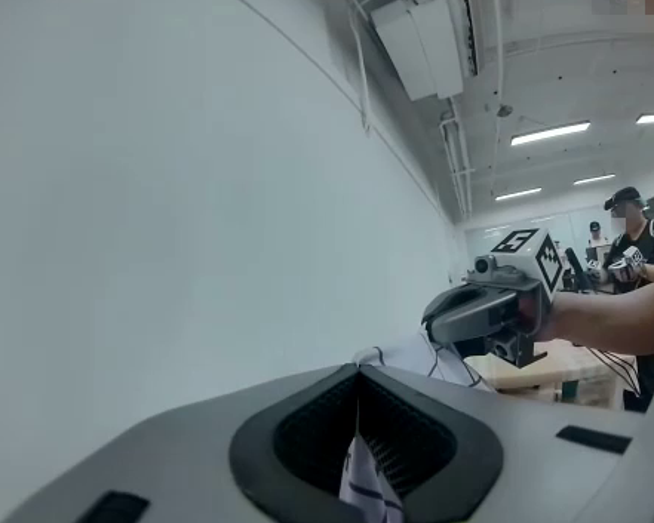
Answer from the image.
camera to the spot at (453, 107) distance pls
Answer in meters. Approximately 1.720 m.
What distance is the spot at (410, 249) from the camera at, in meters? Approximately 1.427 m.
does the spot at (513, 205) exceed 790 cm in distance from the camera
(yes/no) No.
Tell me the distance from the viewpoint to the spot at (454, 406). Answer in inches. Approximately 2.5 in.
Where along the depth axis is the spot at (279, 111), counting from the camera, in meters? Approximately 0.573 m.
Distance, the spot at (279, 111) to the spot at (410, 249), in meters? Approximately 1.161 m.
